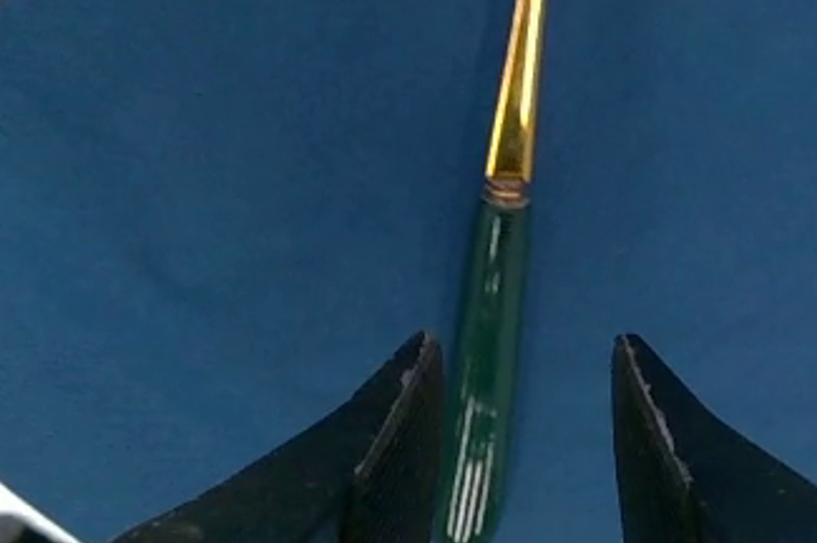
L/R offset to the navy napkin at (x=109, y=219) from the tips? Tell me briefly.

About 7.8 cm left.

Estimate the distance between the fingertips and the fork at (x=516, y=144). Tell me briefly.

It measures 5.0 cm.

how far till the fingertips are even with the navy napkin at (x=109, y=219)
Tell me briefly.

Around 3.9 cm to go.

